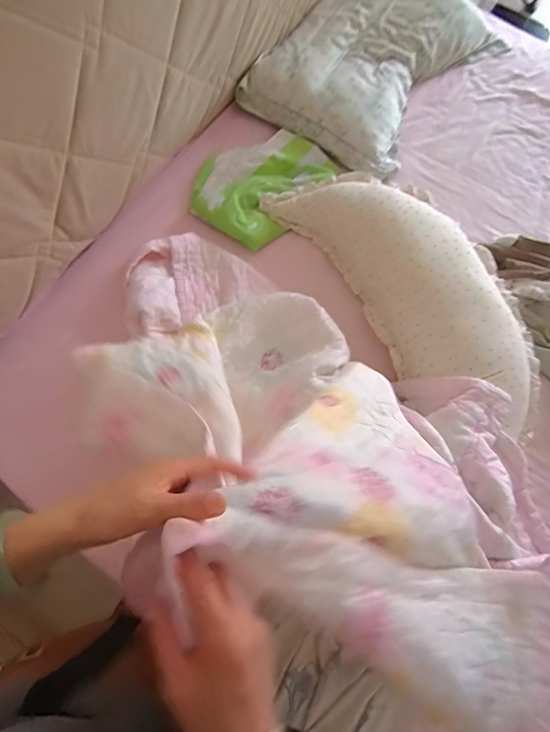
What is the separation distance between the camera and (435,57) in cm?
119.6

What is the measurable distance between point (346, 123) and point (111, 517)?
105.5 centimetres

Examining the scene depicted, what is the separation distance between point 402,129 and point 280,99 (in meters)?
0.322

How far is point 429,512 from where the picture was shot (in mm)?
535

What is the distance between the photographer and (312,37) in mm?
1157

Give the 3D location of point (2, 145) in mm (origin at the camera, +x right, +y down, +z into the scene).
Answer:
(-437, -353, 723)

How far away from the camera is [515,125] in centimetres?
117.5

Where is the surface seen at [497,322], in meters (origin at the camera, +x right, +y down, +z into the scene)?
(0.414, -0.081, 0.831)

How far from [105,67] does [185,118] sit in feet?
0.868

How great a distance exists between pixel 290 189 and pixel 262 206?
0.079 meters

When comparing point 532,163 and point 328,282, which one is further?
point 532,163

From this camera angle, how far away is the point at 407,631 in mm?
455

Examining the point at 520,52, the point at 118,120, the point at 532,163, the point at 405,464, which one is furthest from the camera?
the point at 520,52

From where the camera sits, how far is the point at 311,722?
0.748 meters

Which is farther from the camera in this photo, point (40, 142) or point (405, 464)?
point (40, 142)

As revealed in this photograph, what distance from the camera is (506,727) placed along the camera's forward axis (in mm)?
533

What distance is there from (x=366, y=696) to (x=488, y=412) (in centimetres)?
52.8

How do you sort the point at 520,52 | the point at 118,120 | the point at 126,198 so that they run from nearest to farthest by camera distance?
1. the point at 118,120
2. the point at 126,198
3. the point at 520,52

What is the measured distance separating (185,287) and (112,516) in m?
0.709

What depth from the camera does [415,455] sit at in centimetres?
63.1

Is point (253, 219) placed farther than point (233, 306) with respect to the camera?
Yes

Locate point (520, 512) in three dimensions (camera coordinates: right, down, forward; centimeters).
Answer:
(47.9, 28.7, 86.6)

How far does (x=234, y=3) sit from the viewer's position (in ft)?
3.206
